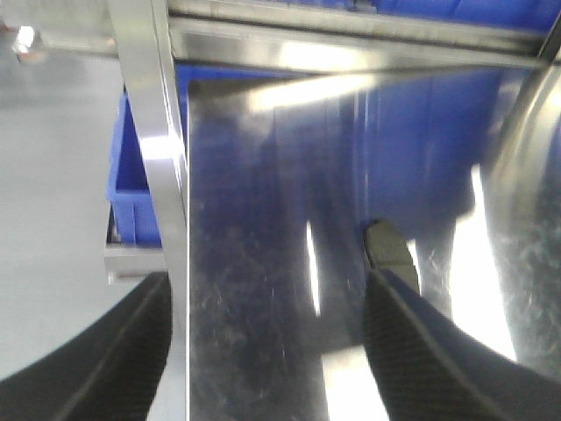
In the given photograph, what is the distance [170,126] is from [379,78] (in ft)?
0.999

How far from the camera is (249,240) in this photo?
1.304 feet

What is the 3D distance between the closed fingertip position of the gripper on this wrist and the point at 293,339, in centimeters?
22.6

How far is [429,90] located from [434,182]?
0.190 m

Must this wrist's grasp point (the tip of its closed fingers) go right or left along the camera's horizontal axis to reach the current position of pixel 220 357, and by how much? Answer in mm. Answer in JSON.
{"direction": "left", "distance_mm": 36}

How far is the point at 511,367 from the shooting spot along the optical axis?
0.245ft

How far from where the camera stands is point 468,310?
355 mm

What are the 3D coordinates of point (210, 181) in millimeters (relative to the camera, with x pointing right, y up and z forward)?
(-62, 10, 451)

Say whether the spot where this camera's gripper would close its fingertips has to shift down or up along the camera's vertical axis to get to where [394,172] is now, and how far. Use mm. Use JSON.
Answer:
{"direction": "up", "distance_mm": 51}

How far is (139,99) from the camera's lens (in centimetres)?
59.0

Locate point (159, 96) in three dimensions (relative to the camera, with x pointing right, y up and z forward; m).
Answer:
(-0.150, 0.128, 0.590)

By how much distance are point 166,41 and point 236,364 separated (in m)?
0.399

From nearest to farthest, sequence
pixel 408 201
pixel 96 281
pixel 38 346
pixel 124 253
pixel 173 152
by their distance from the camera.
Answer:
pixel 408 201 → pixel 173 152 → pixel 124 253 → pixel 38 346 → pixel 96 281

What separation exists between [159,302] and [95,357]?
1.14 inches

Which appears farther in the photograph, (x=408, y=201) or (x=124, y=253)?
(x=124, y=253)

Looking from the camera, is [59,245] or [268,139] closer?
[268,139]

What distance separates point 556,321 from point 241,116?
37.8 cm

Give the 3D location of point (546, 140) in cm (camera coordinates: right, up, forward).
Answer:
(33.4, 6.1, 52.6)

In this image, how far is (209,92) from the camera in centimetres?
56.3

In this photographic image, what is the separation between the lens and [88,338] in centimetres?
8.3

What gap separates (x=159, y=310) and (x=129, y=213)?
0.875m

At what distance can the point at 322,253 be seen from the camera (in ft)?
1.277

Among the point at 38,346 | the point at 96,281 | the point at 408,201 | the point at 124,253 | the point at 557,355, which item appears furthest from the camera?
the point at 96,281

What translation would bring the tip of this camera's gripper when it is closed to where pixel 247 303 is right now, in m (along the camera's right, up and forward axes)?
(-0.018, -0.061, 0.230)

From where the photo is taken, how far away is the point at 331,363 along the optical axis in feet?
1.045

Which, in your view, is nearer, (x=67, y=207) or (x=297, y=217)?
(x=297, y=217)

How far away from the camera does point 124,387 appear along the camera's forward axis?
0.270 feet
